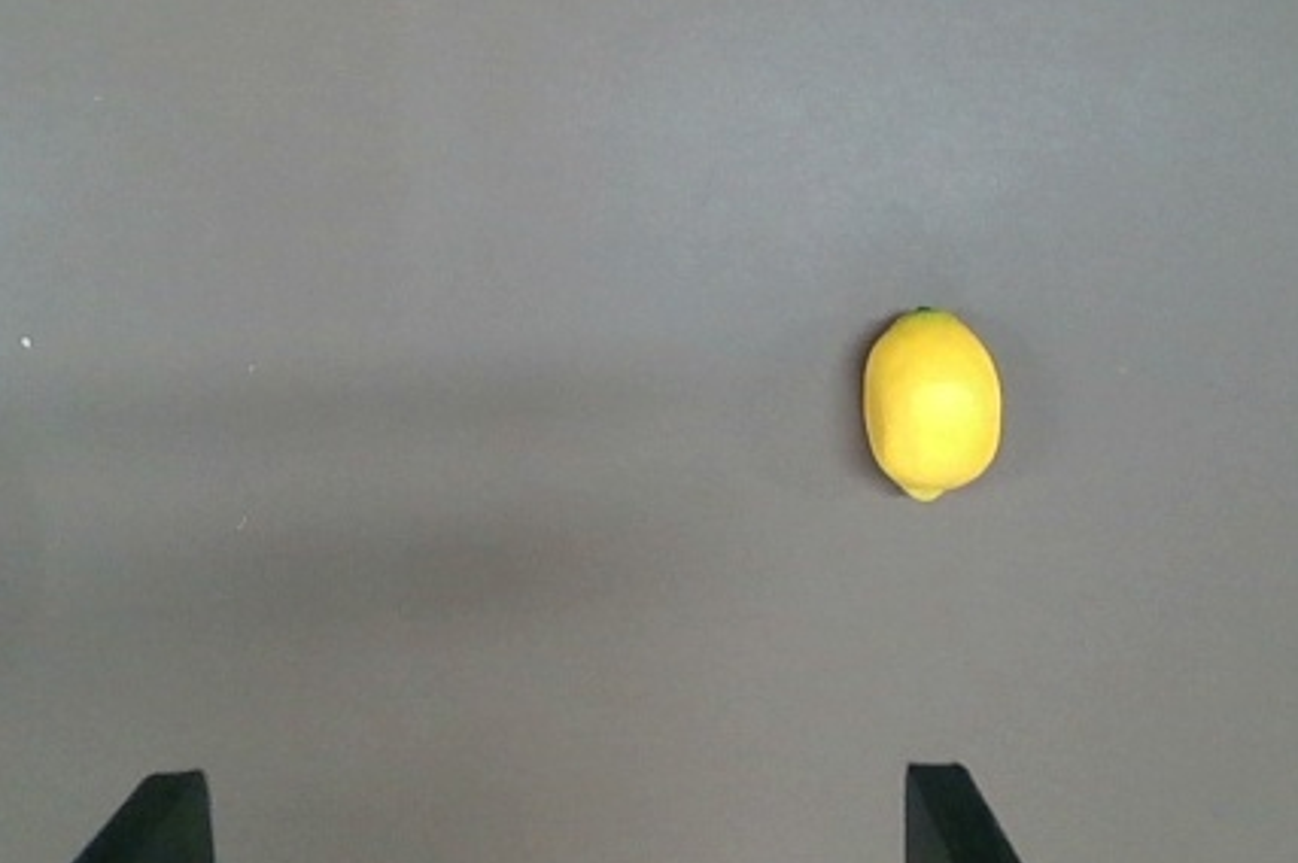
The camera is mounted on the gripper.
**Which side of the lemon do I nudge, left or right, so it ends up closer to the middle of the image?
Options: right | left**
right

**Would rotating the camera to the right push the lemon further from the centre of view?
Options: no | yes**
no

